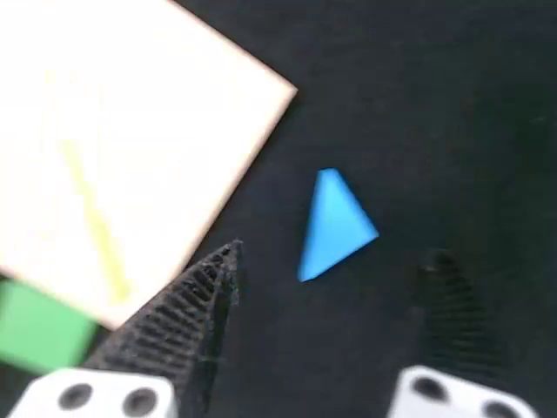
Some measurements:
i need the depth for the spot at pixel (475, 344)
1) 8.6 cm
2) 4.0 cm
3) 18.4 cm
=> 1
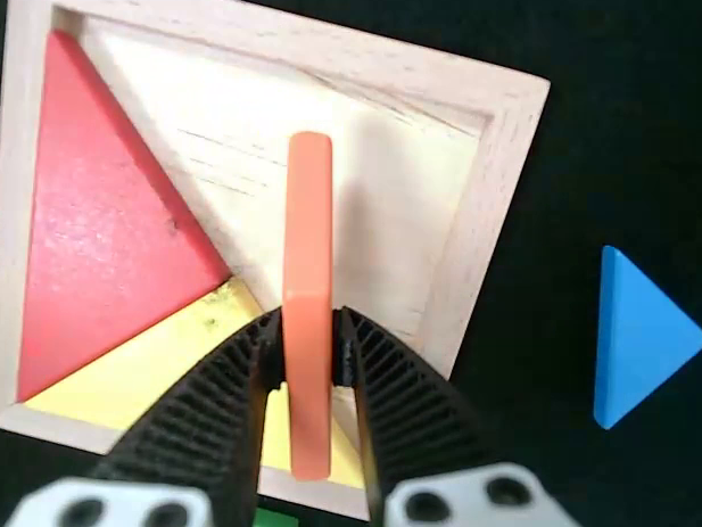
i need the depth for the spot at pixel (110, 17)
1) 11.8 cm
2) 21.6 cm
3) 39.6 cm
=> 1
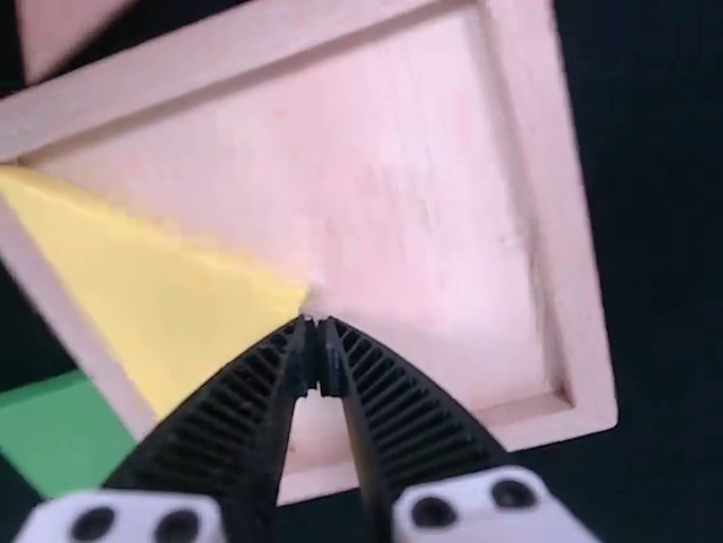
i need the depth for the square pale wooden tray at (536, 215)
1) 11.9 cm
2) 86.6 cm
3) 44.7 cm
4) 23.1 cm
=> 1
